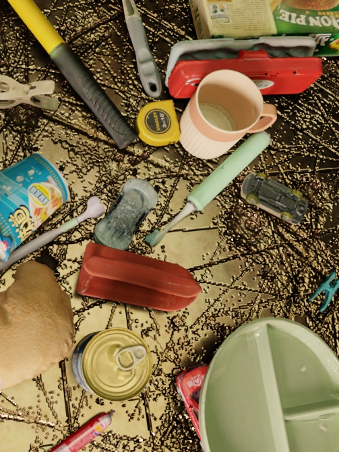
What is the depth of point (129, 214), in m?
0.76
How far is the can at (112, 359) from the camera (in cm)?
69.0
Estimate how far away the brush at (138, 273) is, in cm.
73.9
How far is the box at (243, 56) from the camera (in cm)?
82.5
